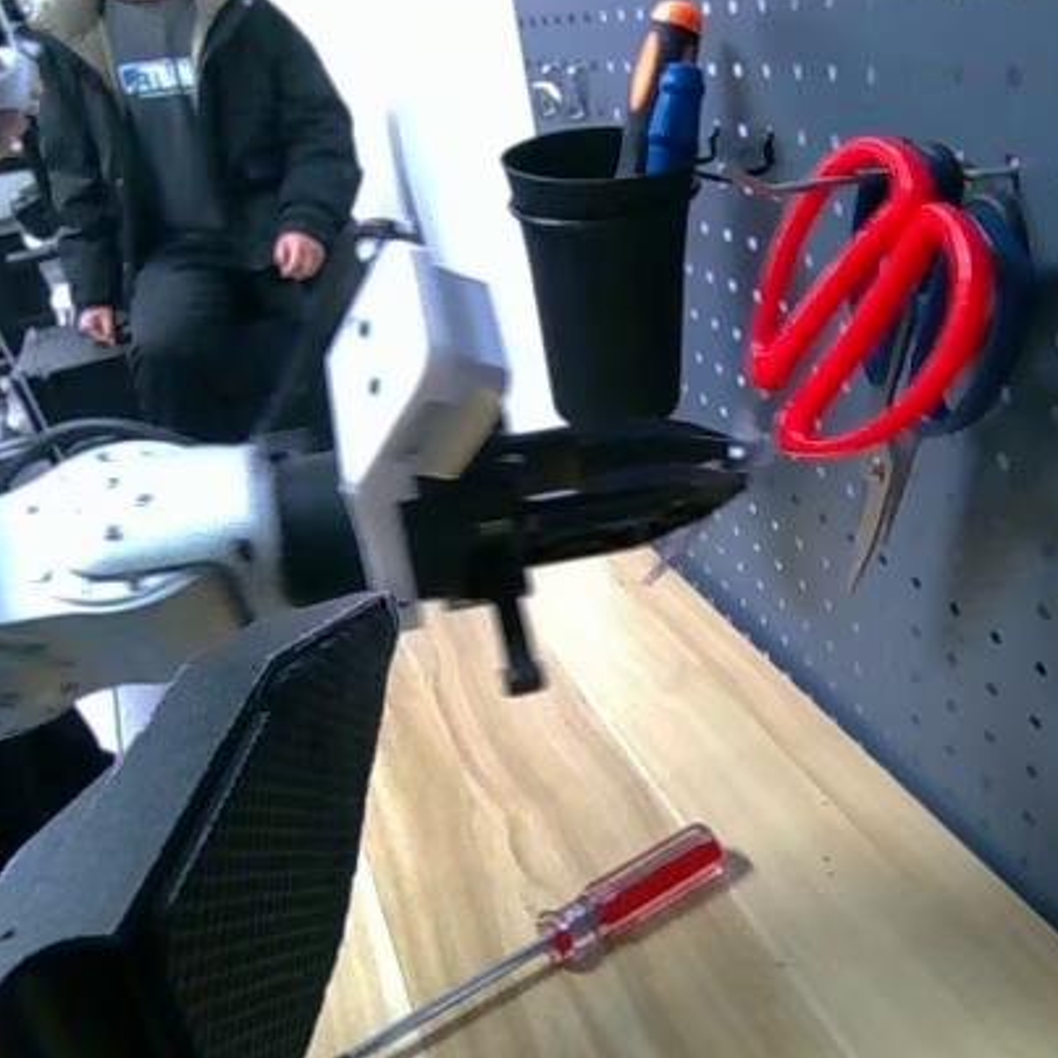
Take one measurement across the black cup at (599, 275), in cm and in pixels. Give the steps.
Real span ≈ 6.7 cm
Endpoints: (537, 289), (684, 258)
Span in the image = √((684 - 537)² + (289 - 258)²) = 150 px
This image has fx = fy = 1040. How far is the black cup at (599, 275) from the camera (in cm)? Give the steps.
Distance from the camera = focal length × real span / span in the image = 1040 × 6.7 / 150 = 46.5 cm
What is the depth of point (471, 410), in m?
0.266
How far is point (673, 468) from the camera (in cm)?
32.4
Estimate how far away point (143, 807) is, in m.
0.065
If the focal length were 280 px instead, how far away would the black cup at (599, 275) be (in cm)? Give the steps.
Distance from the camera = focal length × real span / span in the image = 280 × 6.7 / 150 = 12.5 cm
